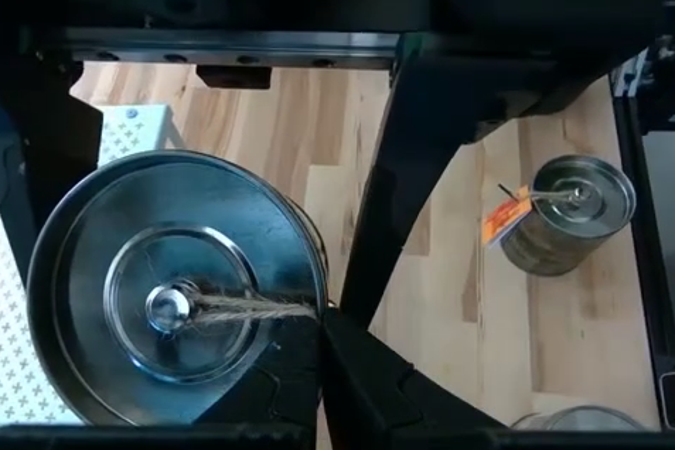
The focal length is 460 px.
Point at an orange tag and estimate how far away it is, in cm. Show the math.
Location: (507, 214)
Opposite edges: (481, 238), (528, 197)
Size in the image = sqrt((528 - 481)^2 + (238 - 197)^2) = 62 px
Actual size: about 5.0 cm
Depth = focal length * actual size / size in the image = 460 * 5.0 / 62 = 37.1 cm
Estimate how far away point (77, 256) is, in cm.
12.2
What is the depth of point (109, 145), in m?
0.382
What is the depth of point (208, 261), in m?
0.116
